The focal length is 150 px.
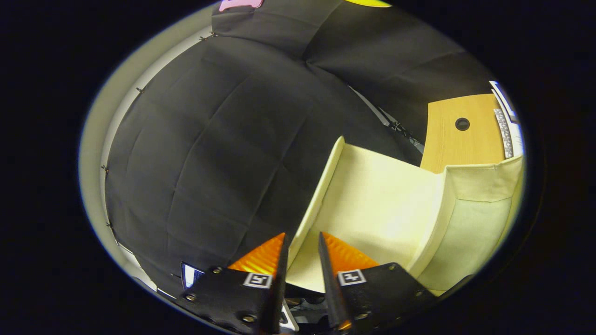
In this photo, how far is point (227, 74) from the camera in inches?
19.54

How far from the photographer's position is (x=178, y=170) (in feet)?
1.559

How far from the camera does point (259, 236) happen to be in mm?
611

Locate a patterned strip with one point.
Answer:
[504,132]

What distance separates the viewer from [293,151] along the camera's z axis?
24.94 inches

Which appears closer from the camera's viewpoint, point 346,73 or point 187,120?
point 187,120

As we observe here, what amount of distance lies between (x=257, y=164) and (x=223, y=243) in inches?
17.39

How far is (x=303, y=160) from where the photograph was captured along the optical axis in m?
0.651

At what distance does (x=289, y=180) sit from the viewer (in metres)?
0.637

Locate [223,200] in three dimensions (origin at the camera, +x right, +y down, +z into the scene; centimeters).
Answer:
(-32.2, 12.3, 54.6)

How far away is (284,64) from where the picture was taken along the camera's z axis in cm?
55.3

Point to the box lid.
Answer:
(321, 190)

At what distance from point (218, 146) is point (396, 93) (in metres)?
0.818

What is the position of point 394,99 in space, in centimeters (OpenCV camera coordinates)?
(44.2, -41.3, 56.7)

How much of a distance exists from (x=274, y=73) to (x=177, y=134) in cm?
53.5

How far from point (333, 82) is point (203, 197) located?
851mm

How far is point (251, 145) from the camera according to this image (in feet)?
1.889
